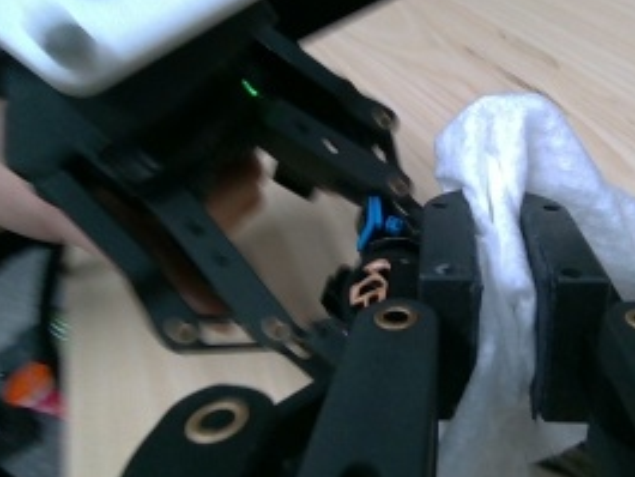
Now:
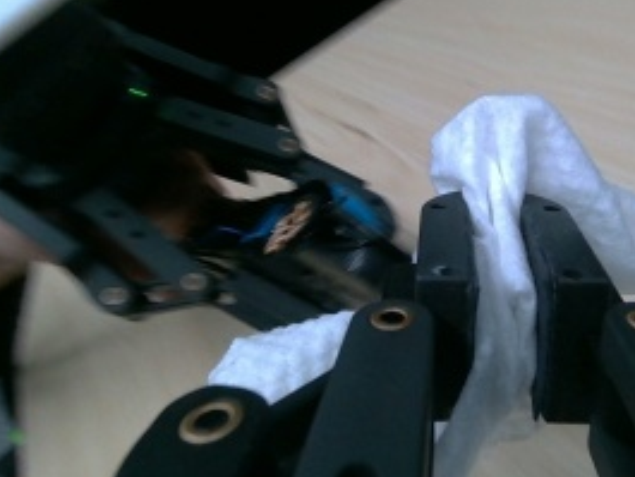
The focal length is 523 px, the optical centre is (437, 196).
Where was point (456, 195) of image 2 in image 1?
moved
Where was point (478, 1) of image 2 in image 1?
out of view
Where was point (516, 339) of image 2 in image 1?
moved
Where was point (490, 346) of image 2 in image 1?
moved
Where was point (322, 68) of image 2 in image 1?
out of view
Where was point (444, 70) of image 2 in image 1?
out of view
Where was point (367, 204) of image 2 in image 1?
moved
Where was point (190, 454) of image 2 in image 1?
on the gripper
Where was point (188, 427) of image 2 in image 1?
on the gripper
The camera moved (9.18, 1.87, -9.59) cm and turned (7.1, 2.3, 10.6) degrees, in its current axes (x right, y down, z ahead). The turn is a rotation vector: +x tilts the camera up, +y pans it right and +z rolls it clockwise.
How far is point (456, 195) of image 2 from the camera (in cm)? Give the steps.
Same point in image 1: it moved, so can't triangulate
Estimated depth ≈ 10.5 cm
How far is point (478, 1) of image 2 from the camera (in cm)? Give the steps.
Same point in image 1: out of view, so can't triangulate
Estimated depth ≈ 49.3 cm
